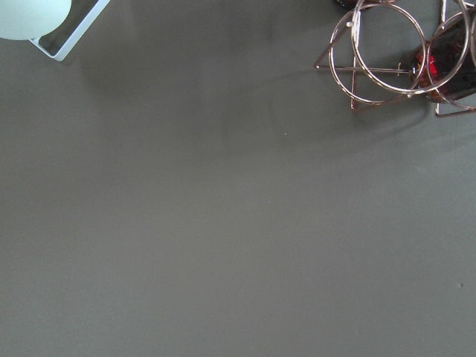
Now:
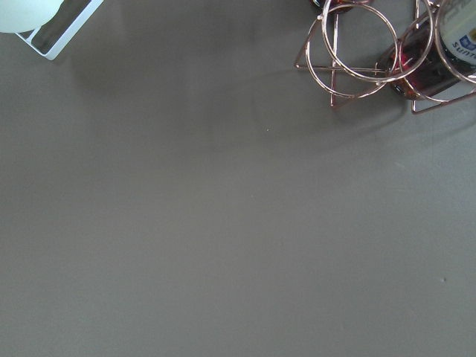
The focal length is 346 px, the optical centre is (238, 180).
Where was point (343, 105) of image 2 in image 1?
[365, 110]
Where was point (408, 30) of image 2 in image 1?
[438, 33]
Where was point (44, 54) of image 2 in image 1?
[53, 56]
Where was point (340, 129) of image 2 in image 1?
[360, 132]
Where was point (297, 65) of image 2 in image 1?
[317, 66]
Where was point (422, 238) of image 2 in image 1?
[441, 244]
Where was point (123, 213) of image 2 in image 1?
[137, 219]
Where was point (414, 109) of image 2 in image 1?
[438, 112]
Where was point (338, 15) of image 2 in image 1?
[360, 12]
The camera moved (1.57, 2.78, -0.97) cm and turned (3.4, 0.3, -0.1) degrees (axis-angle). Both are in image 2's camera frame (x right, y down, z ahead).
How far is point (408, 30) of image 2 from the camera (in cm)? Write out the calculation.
In image 1: (438, 33)
Lens distortion: small
Corrected for the turn = (438, 33) rotated by (-3.4, -0.3, 0.1) degrees = (431, 57)
Disparity in y = 57 - 30 = 27 px
Pixels from centre = 57 - 180 = -123 px
Depth = (focal length * move down - pixels from centre * move ahead) / disparity = (346 * 2.78 - (-123) * (-0.97)) / 27 = (961.88 - 119.31) / 27 = 842.57 / 27 = 31.2 cm
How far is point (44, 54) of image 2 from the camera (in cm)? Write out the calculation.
In image 1: (53, 56)
Lens distortion: small
Corrected for the turn = (53, 56) rotated by (-3.4, -0.3, 0.1) degrees = (54, 78)
Disparity in y = 78 - 54 = 24 px
Pixels from centre = 78 - 180 = -102 px
Depth = (focal length * move down - pixels from centre * move ahead) / disparity = (346 * 2.78 - (-102) * (-0.97)) / 24 = (961.88 - 98.94) / 24 = 862.94 / 24 = 36.0 cm
